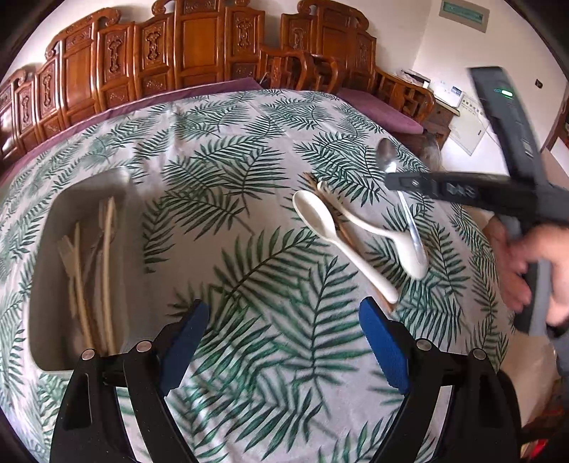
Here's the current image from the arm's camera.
Prompt: Identify whichever of point (272, 285) and point (370, 64) lies farther from the camera.
Response: point (370, 64)

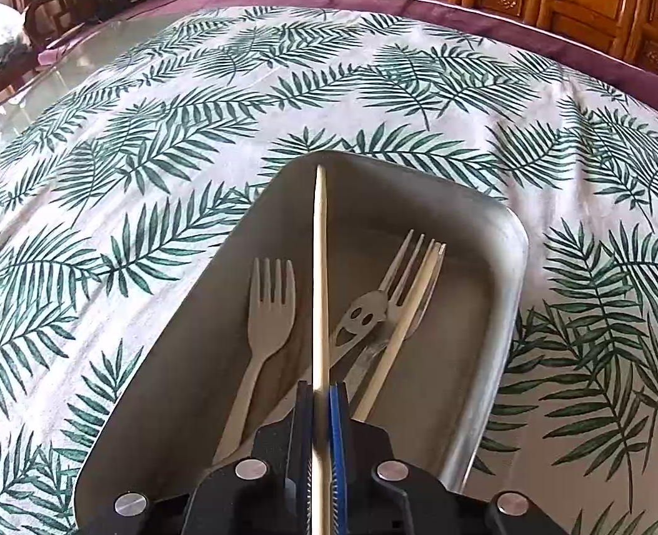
Prompt: Identify whichever of point (164, 39) and point (343, 162) lies farther from the camera.
Response: point (164, 39)

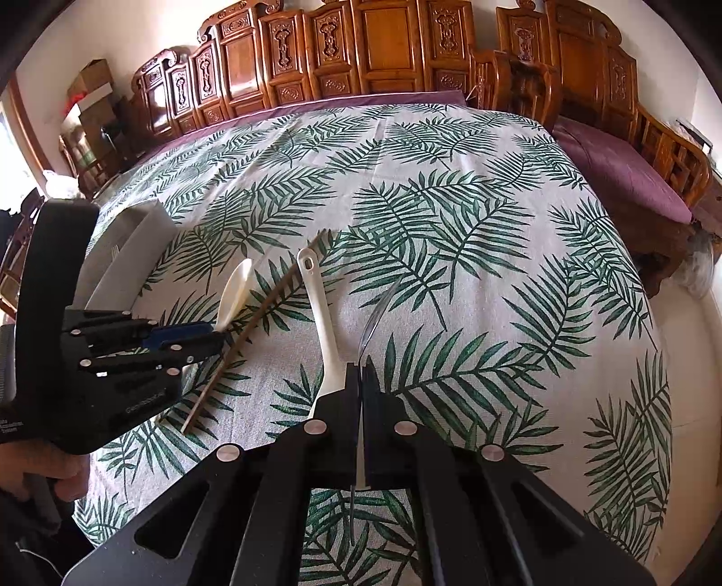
Prompt: Identify whichever of point (286, 316) and point (516, 106) lies farther from the camera.
Response: point (516, 106)

